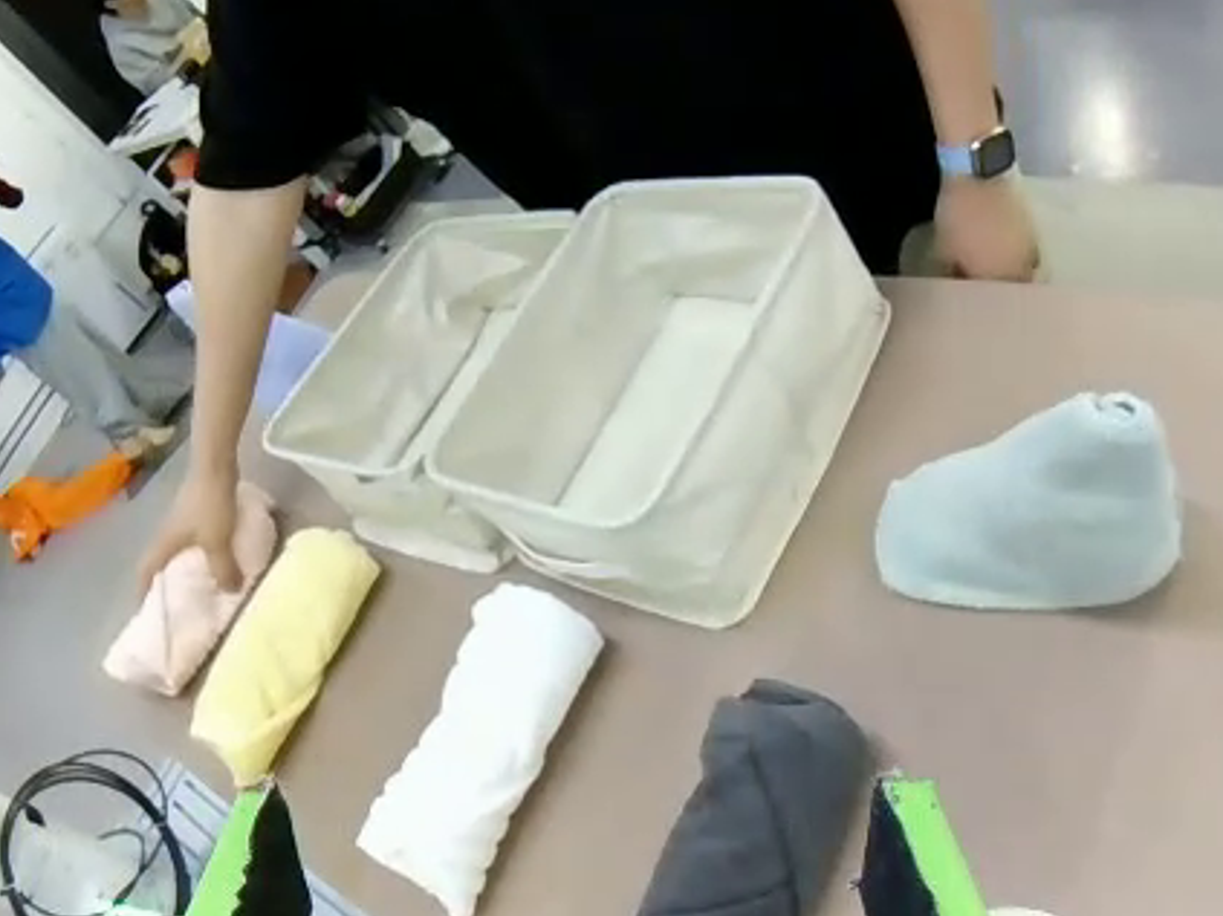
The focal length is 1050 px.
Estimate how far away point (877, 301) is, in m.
0.722
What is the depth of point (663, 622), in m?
0.716
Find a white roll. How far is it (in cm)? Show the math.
Position in the image: (435, 824)
Edges: (413, 879), (550, 595)
Size in pixels = sqrt((550 - 413)**2 + (879 - 595)**2) = 315 px
Physical size ~ 20.6 cm
Distance from the camera = focal length * physical size / size in pixels = 1050 * 20.6 / 315 = 68.7 cm
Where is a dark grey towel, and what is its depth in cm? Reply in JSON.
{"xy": [756, 839], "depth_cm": 52.2}
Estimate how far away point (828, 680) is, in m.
0.624
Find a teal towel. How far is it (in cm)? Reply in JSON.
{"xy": [1050, 518], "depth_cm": 46.7}
